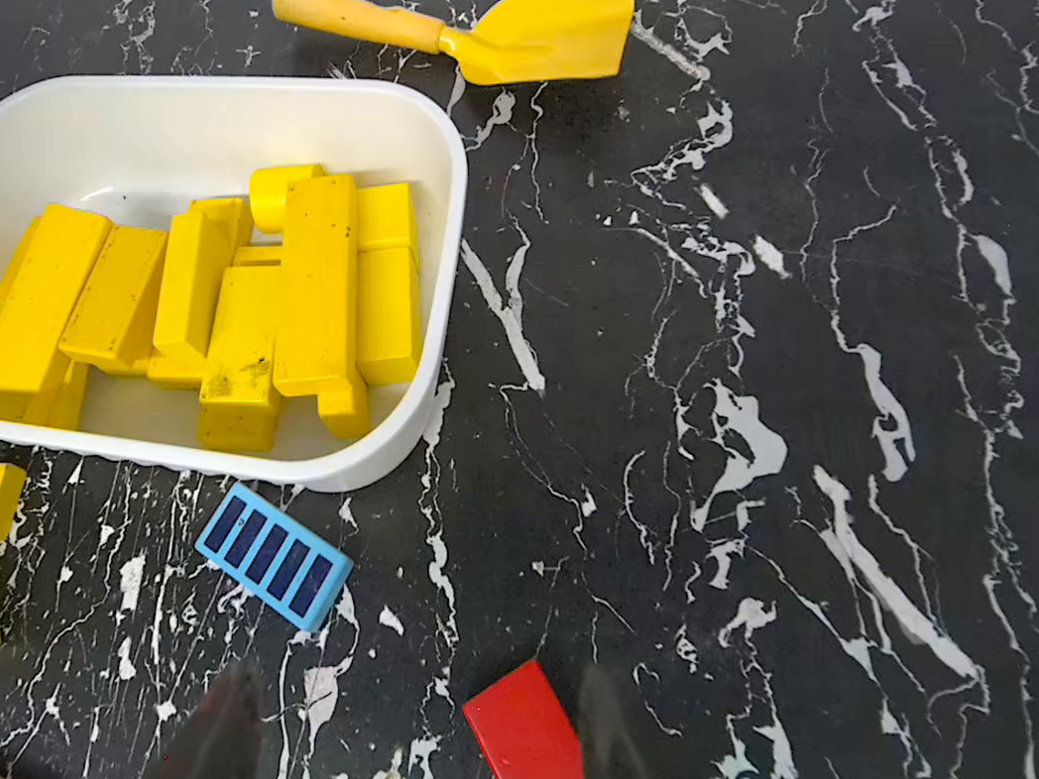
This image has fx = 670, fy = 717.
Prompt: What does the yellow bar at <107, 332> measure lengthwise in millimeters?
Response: 61

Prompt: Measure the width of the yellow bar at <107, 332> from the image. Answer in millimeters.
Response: 32

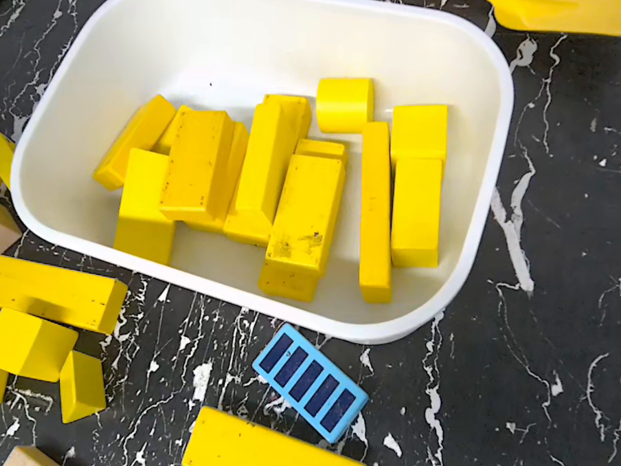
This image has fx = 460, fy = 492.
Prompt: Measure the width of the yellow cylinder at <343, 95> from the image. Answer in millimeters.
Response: 33

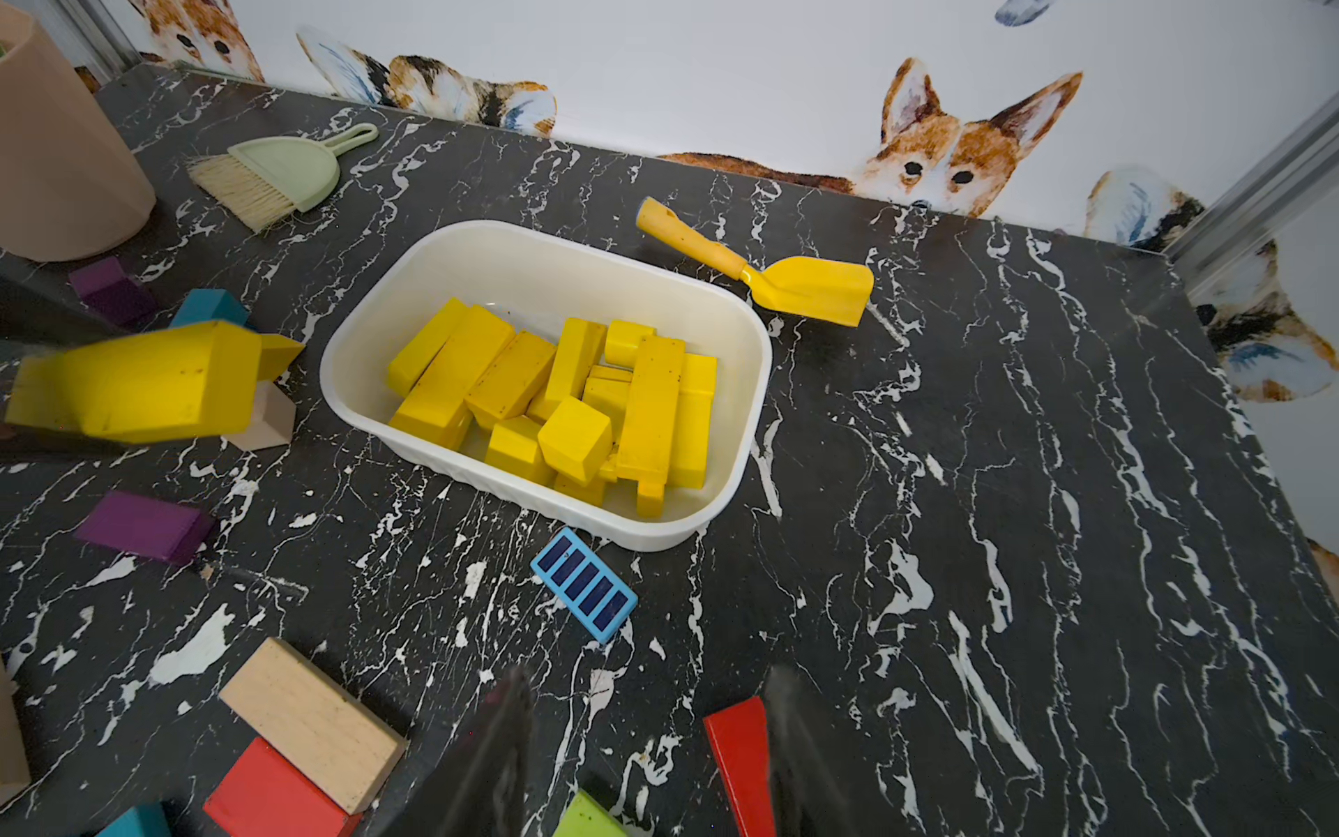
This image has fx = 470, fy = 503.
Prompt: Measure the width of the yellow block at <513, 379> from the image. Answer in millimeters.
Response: 32

